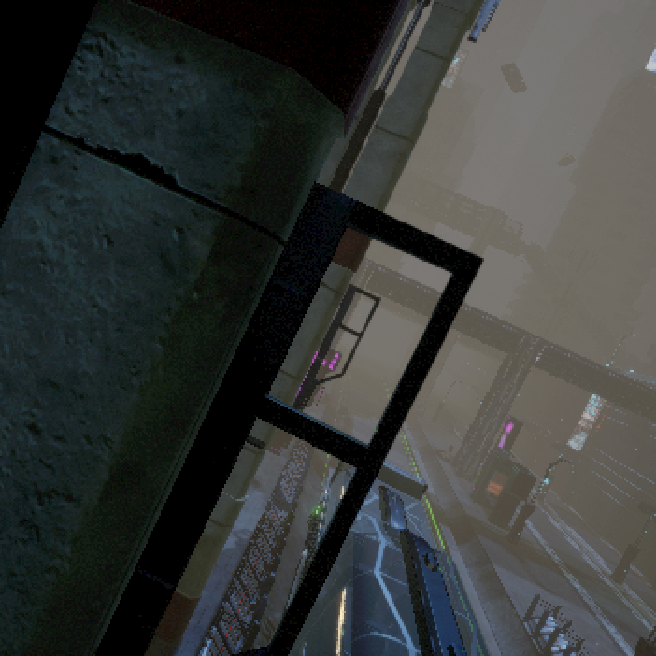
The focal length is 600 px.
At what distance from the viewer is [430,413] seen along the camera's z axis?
7916 centimetres

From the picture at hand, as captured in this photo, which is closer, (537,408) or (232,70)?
(232,70)

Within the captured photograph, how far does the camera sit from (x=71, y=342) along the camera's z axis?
82.1 inches

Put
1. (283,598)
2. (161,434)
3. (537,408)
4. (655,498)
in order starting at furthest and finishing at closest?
(537,408) > (655,498) > (283,598) > (161,434)

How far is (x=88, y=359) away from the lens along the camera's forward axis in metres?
2.08

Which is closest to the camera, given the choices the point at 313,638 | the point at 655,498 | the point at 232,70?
the point at 232,70

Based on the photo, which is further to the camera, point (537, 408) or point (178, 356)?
point (537, 408)

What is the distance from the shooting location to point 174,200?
80.7 inches

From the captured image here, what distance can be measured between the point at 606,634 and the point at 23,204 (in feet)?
107

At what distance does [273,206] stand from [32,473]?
52.2 inches

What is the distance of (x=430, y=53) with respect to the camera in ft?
40.4

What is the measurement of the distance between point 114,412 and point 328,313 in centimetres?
1055

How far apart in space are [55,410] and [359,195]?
1089 centimetres

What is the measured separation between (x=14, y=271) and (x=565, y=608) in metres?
32.3

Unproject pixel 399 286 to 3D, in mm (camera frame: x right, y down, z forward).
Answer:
(5196, -3264, 47020)

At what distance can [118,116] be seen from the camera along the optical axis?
2.05 metres

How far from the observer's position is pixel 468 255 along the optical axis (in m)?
2.35

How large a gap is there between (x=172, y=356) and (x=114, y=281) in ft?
1.11

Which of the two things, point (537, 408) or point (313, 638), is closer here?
point (313, 638)

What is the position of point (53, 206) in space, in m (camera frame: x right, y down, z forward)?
(-1.00, -0.44, 2.07)

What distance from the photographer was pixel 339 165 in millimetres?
12378

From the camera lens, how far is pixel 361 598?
35.5ft

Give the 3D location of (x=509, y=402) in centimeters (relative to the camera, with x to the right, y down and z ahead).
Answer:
(1335, 556, 4699)
